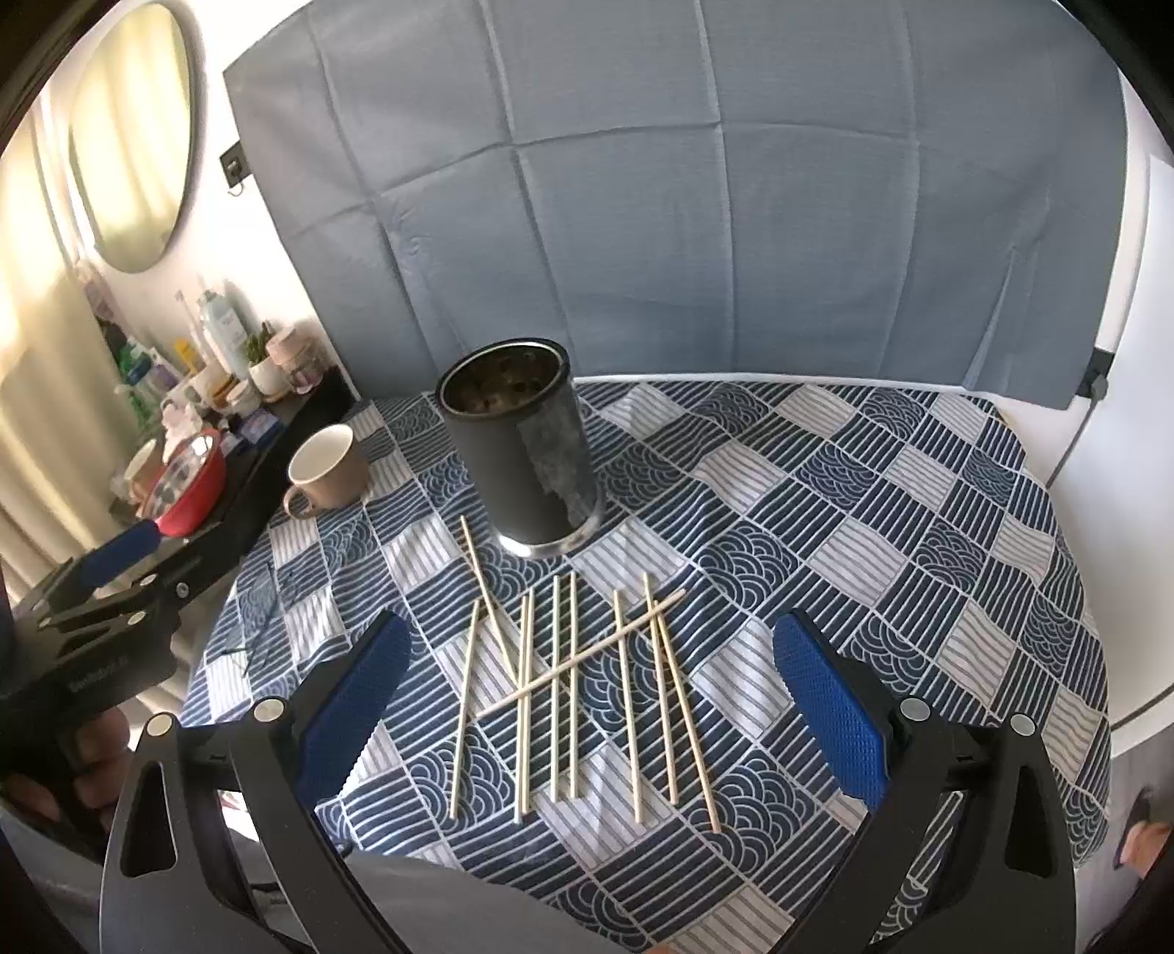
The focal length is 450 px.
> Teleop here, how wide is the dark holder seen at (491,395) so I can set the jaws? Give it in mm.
Around 98 mm across.
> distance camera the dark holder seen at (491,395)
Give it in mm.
383 mm from the camera.
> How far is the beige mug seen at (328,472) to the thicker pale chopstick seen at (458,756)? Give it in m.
0.341 m
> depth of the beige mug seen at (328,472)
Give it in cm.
45.7 cm from the camera.
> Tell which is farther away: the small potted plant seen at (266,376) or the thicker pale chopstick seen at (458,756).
The small potted plant is the farther one.
